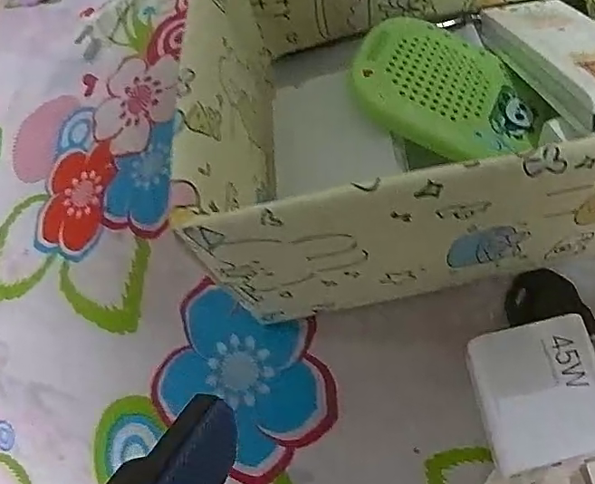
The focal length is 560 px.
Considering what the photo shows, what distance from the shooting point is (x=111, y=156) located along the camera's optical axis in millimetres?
316

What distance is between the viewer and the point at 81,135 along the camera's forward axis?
0.33 meters

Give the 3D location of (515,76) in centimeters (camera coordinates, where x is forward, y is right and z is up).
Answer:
(24.2, 10.1, 8.0)

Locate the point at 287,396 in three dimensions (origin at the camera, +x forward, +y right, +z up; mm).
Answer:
(232, -6, -65)

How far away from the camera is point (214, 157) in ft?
0.61

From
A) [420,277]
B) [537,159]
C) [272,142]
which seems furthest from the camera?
[272,142]

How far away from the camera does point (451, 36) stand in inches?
9.72

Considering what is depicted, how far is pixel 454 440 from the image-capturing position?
0.21m

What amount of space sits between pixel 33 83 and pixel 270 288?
286mm

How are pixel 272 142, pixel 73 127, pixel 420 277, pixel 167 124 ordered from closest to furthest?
1. pixel 420 277
2. pixel 272 142
3. pixel 167 124
4. pixel 73 127

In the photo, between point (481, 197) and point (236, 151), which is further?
point (236, 151)

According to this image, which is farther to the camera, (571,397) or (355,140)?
(355,140)

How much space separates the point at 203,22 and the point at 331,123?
0.231 ft

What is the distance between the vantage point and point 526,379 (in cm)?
18.1

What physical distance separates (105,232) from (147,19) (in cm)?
16.3

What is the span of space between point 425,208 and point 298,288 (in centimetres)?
6.7

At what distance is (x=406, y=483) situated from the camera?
0.673 feet

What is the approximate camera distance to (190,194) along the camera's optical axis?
0.17 metres

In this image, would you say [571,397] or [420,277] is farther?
[420,277]

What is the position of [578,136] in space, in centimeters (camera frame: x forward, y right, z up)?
(18.7, 10.4, 4.1)

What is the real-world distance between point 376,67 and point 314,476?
0.17 metres

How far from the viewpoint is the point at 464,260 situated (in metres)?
0.19

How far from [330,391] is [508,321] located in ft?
0.27
